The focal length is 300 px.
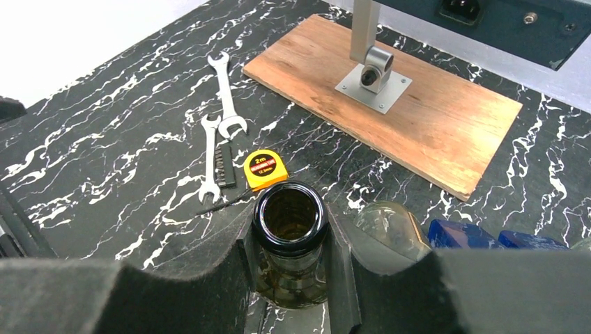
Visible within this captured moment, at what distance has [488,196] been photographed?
0.425 metres

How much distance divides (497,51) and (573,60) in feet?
0.352

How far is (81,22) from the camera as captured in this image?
0.597m

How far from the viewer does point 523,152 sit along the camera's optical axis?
1.519 feet

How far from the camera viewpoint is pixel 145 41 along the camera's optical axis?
0.643m

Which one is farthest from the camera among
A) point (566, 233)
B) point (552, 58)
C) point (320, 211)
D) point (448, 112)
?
point (448, 112)

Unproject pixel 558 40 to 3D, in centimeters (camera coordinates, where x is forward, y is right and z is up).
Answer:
(17.7, 15.5, 7.7)

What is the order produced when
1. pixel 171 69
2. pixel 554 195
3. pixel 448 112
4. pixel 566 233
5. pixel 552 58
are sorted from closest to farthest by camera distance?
pixel 552 58
pixel 566 233
pixel 554 195
pixel 448 112
pixel 171 69

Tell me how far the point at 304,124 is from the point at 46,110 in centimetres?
47.3

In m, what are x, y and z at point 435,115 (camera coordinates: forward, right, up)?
(0.491, 0.227, 0.089)

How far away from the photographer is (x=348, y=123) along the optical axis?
1.604 feet

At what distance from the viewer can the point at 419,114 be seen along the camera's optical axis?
493mm

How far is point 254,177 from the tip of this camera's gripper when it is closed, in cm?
28.8

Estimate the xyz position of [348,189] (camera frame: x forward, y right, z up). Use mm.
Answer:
(439, 76, -28)

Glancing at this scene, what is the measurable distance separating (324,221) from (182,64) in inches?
23.16

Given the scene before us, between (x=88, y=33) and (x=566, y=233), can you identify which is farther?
(x=88, y=33)

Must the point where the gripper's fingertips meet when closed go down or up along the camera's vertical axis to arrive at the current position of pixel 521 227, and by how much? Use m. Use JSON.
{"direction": "down", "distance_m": 0.059}

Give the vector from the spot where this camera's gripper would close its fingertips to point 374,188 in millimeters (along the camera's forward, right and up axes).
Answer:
(290, 122, -9)

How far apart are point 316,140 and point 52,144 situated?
1.455ft

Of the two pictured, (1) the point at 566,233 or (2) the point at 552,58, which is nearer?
(2) the point at 552,58

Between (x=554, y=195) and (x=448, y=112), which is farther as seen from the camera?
(x=448, y=112)

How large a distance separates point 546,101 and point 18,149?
0.902 meters

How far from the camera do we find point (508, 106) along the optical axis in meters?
0.495

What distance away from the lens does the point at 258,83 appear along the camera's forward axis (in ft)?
1.843

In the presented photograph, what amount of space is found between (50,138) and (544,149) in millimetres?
808

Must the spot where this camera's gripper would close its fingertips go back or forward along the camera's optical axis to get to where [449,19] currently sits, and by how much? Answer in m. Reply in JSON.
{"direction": "forward", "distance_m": 0.058}

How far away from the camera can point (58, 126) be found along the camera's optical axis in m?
0.525
